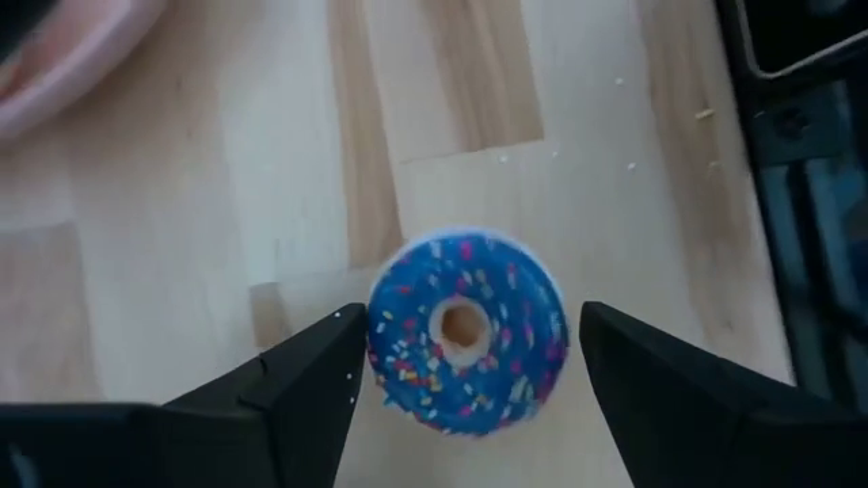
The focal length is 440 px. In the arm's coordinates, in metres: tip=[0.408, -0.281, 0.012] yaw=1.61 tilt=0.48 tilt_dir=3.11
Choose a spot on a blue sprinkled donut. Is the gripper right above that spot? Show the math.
Blue sprinkled donut: at (465, 330)
Going straight down, the gripper lands at: (477, 325)
Gap right in the picture: about -0.003 m
Gap up in the picture: about -0.001 m
Picture right, in the arm's axes = (cos(yaw), sin(yaw)) = (cos(1.61), sin(1.61)) = (-0.039, 0.999)
Picture up, in the arm's axes = (-sin(yaw), cos(yaw)) = (-0.999, -0.039)
Move = gap right * picture right + gap up * picture up = -0.003 * (-0.039, 0.999) + (-0.001) * (-0.999, -0.039) = (0.001, -0.003) m
Goal = tip + move = (0.408, -0.281) + (0.001, -0.003) = (0.409, -0.284) m
Distance to move = sqrt(0.001^2 + (-0.003)^2) = 0.003 m
Lined up (within 0.02 m)? 0.003 < 0.02, so yes
